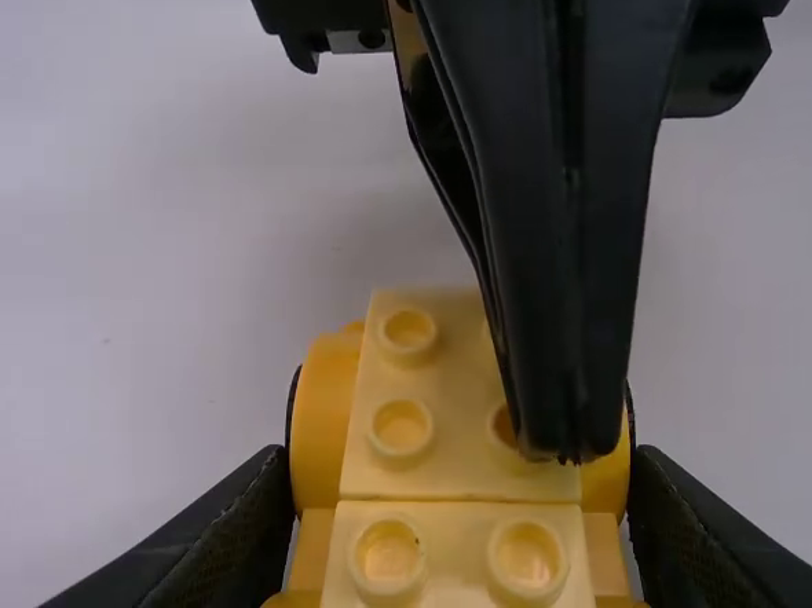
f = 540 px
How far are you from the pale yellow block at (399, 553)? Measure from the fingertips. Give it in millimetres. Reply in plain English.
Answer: The gap is 32 millimeters.
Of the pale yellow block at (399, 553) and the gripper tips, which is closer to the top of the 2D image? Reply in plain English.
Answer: The gripper tips are nearer the top of the 2D image than the pale yellow block at (399, 553).
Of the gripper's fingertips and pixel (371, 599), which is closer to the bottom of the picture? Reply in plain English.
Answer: Pixel (371, 599) is closer to the bottom edge than the gripper's fingertips.
